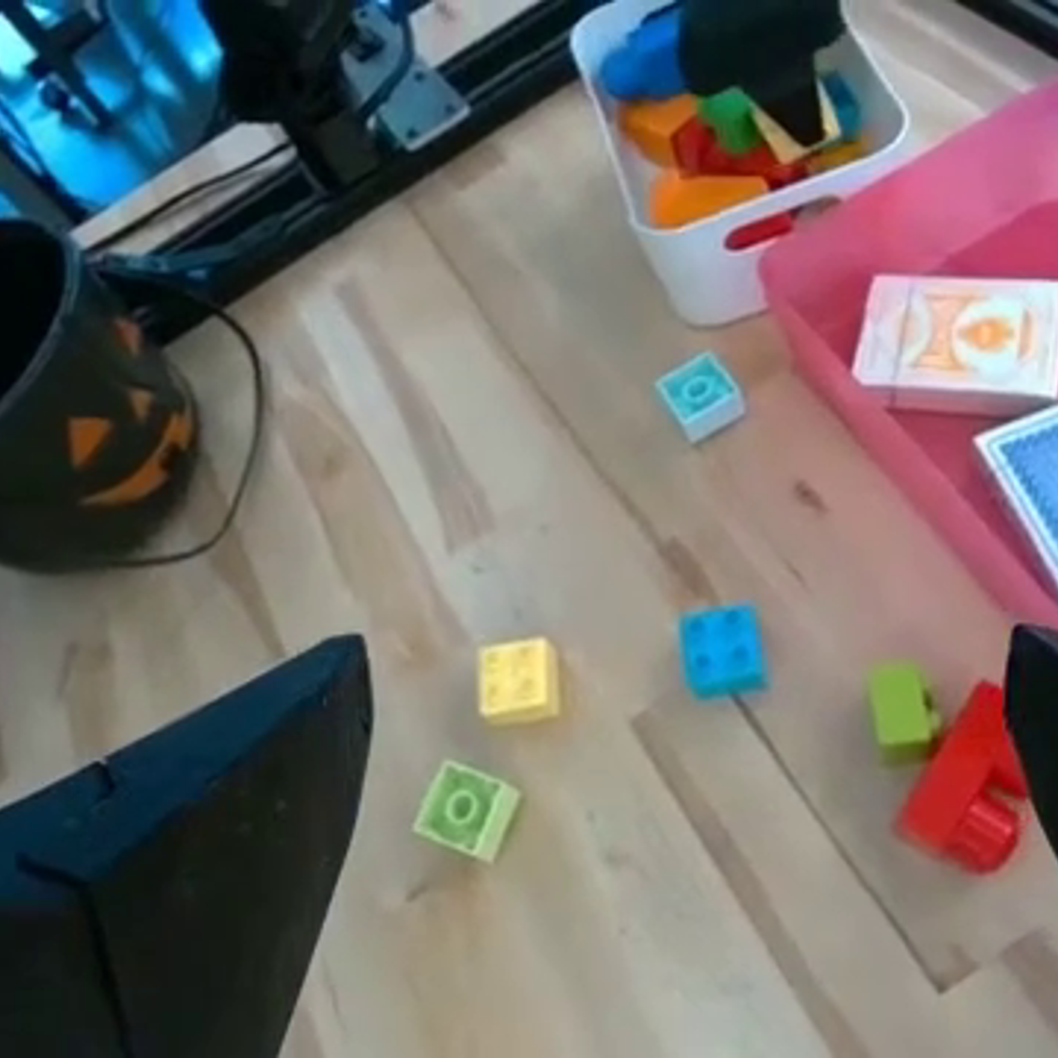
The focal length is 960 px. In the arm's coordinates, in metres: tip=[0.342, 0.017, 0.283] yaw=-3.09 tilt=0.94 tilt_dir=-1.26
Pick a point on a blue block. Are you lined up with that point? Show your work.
Blue block: at (721, 636)
Going straight down, the gripper lands at: (923, 960)
Gap right in the picture: about -0.062 m
Gap up in the picture: about 0.127 m
Picture right, in the arm's axes = (cos(yaw), sin(yaw)) = (cos(-3.09), sin(-3.09)) = (-0.999, -0.052)
Picture up, in the arm's axes = (-sin(yaw), cos(yaw)) = (0.052, -0.999)
Move = gap right * picture right + gap up * picture up = -0.062 * (-0.999, -0.052) + 0.127 * (0.052, -0.999) = (0.069, -0.124) m
Goal = tip + move = (0.342, 0.017) + (0.069, -0.124) = (0.411, -0.107) m
Distance to move = sqrt(0.069^2 + (-0.124)^2) = 0.142 m
Lined up (within 0.02 m)? 0.142 >= 0.02, so no
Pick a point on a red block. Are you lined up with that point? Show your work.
Red block: at (956, 812)
Going straight down, the gripper lands at: (923, 960)
Gap right in the picture: about 0.021 m
Gap up in the picture: about 0.045 m
Picture right, in the arm's axes = (cos(yaw), sin(yaw)) = (cos(-3.09), sin(-3.09)) = (-0.999, -0.052)
Picture up, in the arm's axes = (-sin(yaw), cos(yaw)) = (0.052, -0.999)
Move = gap right * picture right + gap up * picture up = 0.021 * (-0.999, -0.052) + 0.045 * (0.052, -0.999) = (-0.019, -0.046) m
Goal = tip + move = (0.342, 0.017) + (-0.019, -0.046) = (0.323, -0.029) m
Distance to move = sqrt((-0.019)^2 + (-0.046)^2) = 0.050 m
Lined up (within 0.02 m)? 0.050 >= 0.02, so no
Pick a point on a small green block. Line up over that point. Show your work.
Small green block: at (471, 803)
Going straight down, the gripper lands at: (923, 960)
Gap right in the picture: about -0.172 m
Gap up in the picture: about 0.064 m
Picture right, in the arm's axes = (cos(yaw), sin(yaw)) = (cos(-3.09), sin(-3.09)) = (-0.999, -0.052)
Picture up, in the arm's axes = (-sin(yaw), cos(yaw)) = (0.052, -0.999)
Move = gap right * picture right + gap up * picture up = -0.172 * (-0.999, -0.052) + 0.064 * (0.052, -0.999) = (0.175, -0.055) m
Goal = tip + move = (0.342, 0.017) + (0.175, -0.055) = (0.517, -0.038) m
Distance to move = sqrt(0.175^2 + (-0.055)^2) = 0.183 m
Already lined up (within 0.02 m)? 0.183 >= 0.02, so no
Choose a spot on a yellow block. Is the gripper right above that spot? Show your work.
Yellow block: at (518, 671)
Going straight down, the gripper lands at: (923, 960)
Gap right in the picture: about -0.154 m
Gap up in the picture: about 0.122 m
Picture right, in the arm's axes = (cos(yaw), sin(yaw)) = (cos(-3.09), sin(-3.09)) = (-0.999, -0.052)
Picture up, in the arm's axes = (-sin(yaw), cos(yaw)) = (0.052, -0.999)
Move = gap right * picture right + gap up * picture up = -0.154 * (-0.999, -0.052) + 0.122 * (0.052, -0.999) = (0.160, -0.114) m
Goal = tip + move = (0.342, 0.017) + (0.160, -0.114) = (0.502, -0.097) m
Distance to move = sqrt(0.160^2 + (-0.114)^2) = 0.196 m
Lined up (within 0.02 m)? 0.196 >= 0.02, so no
